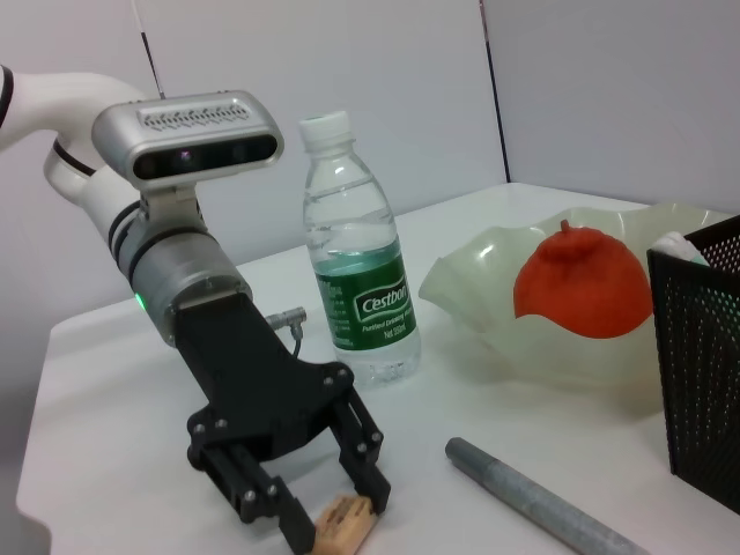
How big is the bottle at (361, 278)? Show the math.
True size ≈ 17.5 cm
Edge pixels: (323, 116), (386, 382)
Apparent size = √((386 - 323)² + (382 - 116)²) = 273 px
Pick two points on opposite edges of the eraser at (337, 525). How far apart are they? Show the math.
True size ≈ 2.7 cm
Edge pixels: (316, 525), (374, 525)
Apparent size = 374 - 316 = 58 px
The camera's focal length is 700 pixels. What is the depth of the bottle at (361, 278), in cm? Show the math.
Distance from the camera = focal length × true size / apparent size = 700 × 17.5 / 273 = 44.9 cm
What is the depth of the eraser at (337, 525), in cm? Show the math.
Distance from the camera = focal length × true size / apparent size = 700 × 2.7 / 58 = 32.6 cm
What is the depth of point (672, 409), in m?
0.307
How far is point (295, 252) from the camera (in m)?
0.840
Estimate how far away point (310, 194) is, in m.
0.444
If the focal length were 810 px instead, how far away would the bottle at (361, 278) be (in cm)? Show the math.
Distance from the camera = focal length × true size / apparent size = 810 × 17.5 / 273 = 51.9 cm
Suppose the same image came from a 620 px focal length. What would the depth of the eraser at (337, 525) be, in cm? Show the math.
Distance from the camera = focal length × true size / apparent size = 620 × 2.7 / 58 = 28.9 cm
